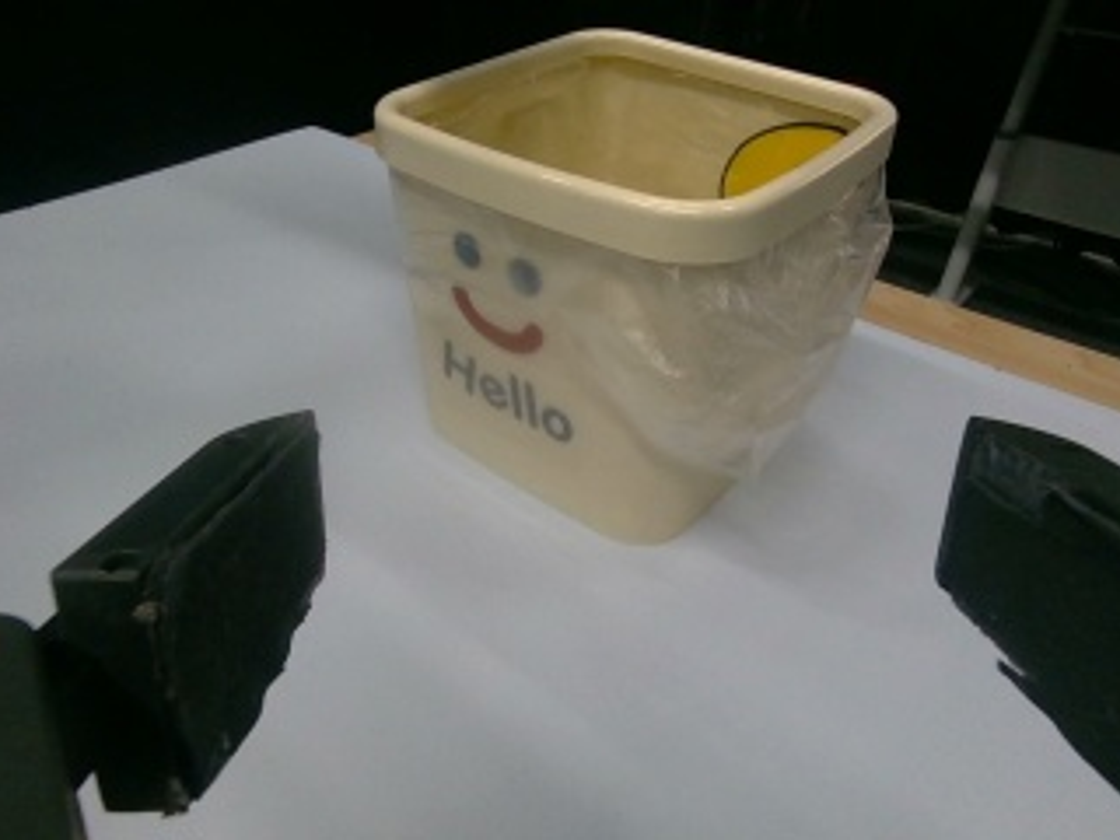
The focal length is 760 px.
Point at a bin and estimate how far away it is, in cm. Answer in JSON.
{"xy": [586, 351], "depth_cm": 26.0}
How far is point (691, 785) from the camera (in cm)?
23.3
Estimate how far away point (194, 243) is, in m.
0.51
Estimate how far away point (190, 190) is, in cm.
57.9
